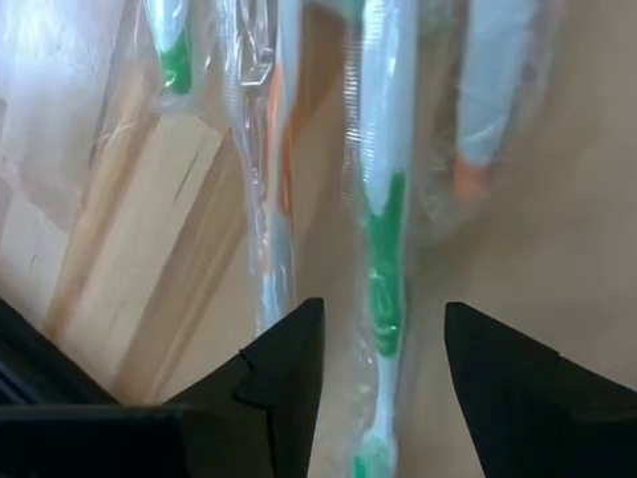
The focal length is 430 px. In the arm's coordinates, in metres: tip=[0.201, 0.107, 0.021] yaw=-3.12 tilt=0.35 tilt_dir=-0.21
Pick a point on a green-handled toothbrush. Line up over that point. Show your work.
Green-handled toothbrush: pixel (377, 264)
Going straight down, the gripper lands at: (395, 303)
Offset right in the picture ~ -0.005 m
Offset up in the picture ~ 0.011 m
Picture right, in the arm's axes = (cos(yaw), sin(yaw)) = (cos(-3.12), sin(-3.12)) = (-1.000, -0.022)
Picture up, in the arm's axes = (-sin(yaw), cos(yaw)) = (0.022, -1.000)
Move = offset right * picture right + offset up * picture up = -0.005 * (-1.000, -0.022) + 0.011 * (0.022, -1.000) = (0.005, -0.011) m
Target = tip + move = (0.201, 0.107) + (0.005, -0.011) = (0.206, 0.096) m
Distance to move = sqrt(0.005**2 + (-0.011)**2) = 0.012 m
Lined up before moving (within 0.02 m)? 0.012 < 0.02, so yes
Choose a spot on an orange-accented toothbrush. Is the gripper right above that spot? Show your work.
Orange-accented toothbrush: pixel (274, 199)
Going straight down, the gripper lands at: (395, 303)
Offset right in the picture ~ -0.037 m
Offset up in the picture ~ 0.026 m
Picture right, in the arm's axes = (cos(yaw), sin(yaw)) = (cos(-3.12), sin(-3.12)) = (-1.000, -0.022)
Picture up, in the arm's axes = (-sin(yaw), cos(yaw)) = (0.022, -1.000)
Move = offset right * picture right + offset up * picture up = -0.037 * (-1.000, -0.022) + 0.026 * (0.022, -1.000) = (0.038, -0.025) m
Target = tip + move = (0.201, 0.107) + (0.038, -0.025) = (0.239, 0.082) m
Distance to move = sqrt(0.038**2 + (-0.025)**2) = 0.045 m
Lined up (within 0.02 m)? 0.045 >= 0.02, so no
